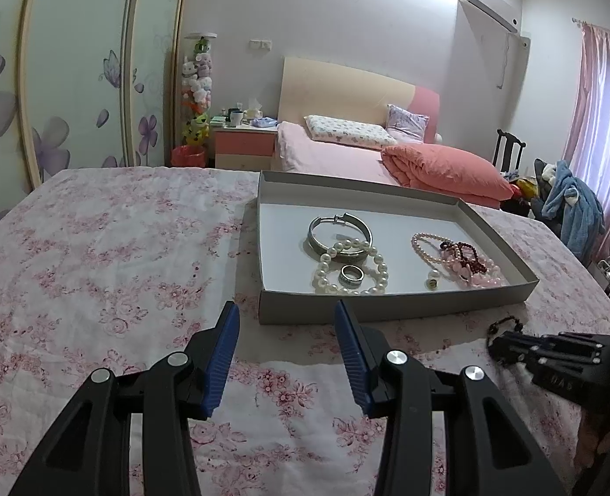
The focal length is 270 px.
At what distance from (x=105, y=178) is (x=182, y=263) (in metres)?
0.263

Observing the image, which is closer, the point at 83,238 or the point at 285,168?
the point at 83,238

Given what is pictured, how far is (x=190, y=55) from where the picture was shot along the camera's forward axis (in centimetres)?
151.5

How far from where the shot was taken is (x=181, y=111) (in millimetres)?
1788

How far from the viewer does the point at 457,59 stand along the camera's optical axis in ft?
6.145

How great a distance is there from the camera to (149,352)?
0.148 meters

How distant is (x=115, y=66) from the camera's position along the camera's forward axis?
0.853 meters

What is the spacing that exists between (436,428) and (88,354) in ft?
0.795

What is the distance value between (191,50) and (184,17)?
0.367 meters

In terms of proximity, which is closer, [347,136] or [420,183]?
[420,183]

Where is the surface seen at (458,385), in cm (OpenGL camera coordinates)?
(4.8, -4.2, -6.5)

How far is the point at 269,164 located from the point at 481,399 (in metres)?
2.055

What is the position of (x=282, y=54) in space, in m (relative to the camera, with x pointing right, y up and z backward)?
(-0.151, 1.547, -1.755)

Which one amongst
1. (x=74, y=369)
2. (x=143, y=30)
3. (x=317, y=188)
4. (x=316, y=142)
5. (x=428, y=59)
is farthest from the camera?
(x=428, y=59)

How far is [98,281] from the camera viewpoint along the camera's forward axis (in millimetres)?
181

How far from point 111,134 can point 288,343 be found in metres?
1.430

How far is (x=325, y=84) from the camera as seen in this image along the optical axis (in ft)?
6.239

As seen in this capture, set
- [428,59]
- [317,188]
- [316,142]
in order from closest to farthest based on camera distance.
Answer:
1. [317,188]
2. [316,142]
3. [428,59]

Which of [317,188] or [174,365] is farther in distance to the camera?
[317,188]

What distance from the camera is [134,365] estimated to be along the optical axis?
0.138 metres

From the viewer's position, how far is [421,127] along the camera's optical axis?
6.904 ft

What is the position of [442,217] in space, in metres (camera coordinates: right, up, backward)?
(0.222, 0.047, -0.393)

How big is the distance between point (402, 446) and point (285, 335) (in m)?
0.146
